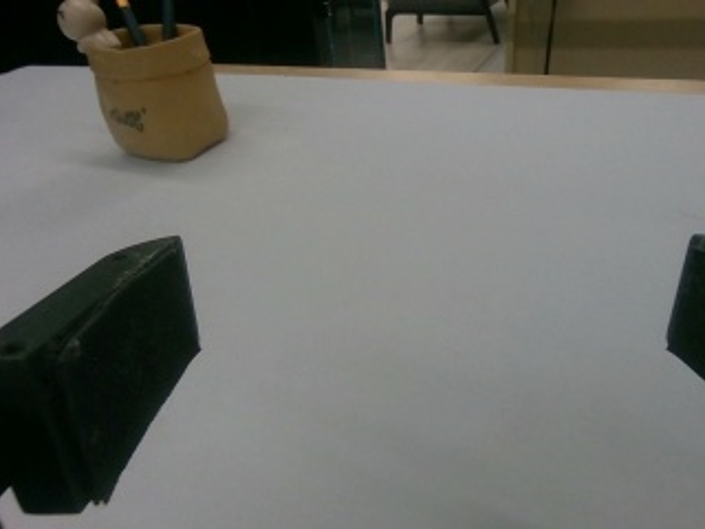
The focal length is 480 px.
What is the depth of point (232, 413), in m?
0.165
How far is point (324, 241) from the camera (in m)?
0.245
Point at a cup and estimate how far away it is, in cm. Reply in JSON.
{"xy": [164, 111], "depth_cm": 31.6}
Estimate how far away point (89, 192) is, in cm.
31.3
